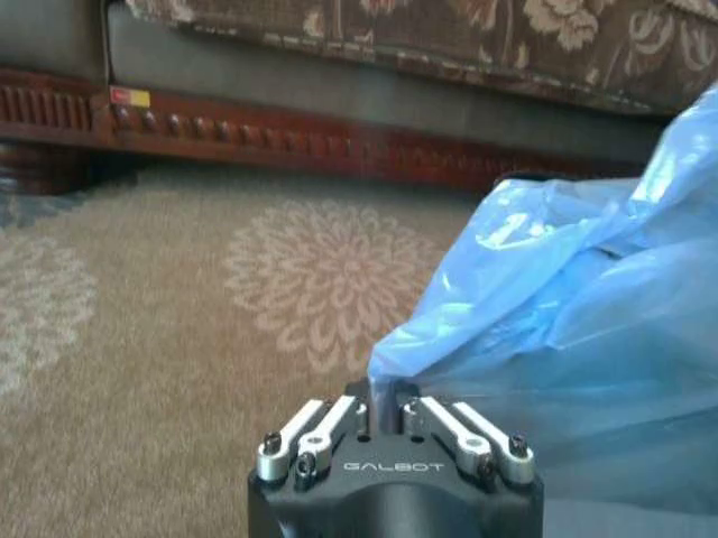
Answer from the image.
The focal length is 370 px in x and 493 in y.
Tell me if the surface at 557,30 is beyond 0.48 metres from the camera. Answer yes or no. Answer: yes
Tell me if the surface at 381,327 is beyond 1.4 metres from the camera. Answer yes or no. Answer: no
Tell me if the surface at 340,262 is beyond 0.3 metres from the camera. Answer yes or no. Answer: yes
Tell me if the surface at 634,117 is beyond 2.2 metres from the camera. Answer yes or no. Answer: no
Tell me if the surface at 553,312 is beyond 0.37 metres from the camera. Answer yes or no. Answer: no
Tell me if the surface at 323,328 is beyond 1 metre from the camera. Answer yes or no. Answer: no
